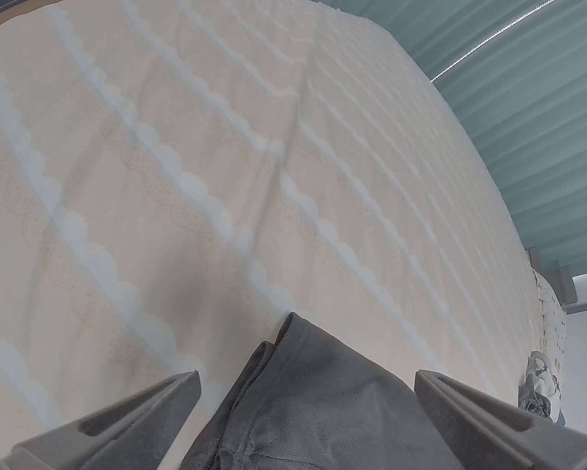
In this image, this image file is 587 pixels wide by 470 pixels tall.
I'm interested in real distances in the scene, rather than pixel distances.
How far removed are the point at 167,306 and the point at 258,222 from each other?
0.084 metres

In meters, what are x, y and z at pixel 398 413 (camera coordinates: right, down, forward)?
(0.097, 0.164, 0.168)

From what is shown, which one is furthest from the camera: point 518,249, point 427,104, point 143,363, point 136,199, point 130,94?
point 518,249

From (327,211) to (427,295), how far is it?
17.2 centimetres

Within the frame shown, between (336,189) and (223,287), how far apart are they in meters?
0.148

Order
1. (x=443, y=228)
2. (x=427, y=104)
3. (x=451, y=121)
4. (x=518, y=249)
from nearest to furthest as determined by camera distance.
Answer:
(x=443, y=228), (x=427, y=104), (x=451, y=121), (x=518, y=249)

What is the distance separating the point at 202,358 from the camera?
4.74 inches

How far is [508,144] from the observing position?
102.1 cm

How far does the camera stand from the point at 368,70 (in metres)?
0.435

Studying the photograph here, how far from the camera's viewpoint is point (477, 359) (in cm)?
29.6

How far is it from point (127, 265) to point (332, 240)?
0.157m

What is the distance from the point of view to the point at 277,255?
174 millimetres

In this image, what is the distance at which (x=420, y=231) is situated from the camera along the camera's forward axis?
0.299m

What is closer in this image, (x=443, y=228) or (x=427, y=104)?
(x=443, y=228)

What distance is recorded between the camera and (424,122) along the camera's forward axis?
0.510 m

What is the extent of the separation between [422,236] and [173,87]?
333 millimetres

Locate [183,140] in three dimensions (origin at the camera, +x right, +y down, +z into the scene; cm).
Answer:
(-8.4, -7.3, 16.7)

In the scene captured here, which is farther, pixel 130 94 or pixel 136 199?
pixel 130 94

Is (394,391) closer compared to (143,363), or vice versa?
(143,363)

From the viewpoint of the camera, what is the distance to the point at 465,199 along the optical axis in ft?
1.574

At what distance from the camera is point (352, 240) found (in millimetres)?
221

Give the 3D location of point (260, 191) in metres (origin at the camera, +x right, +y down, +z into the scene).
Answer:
(-0.025, -0.033, 0.180)

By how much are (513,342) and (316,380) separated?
0.690 m
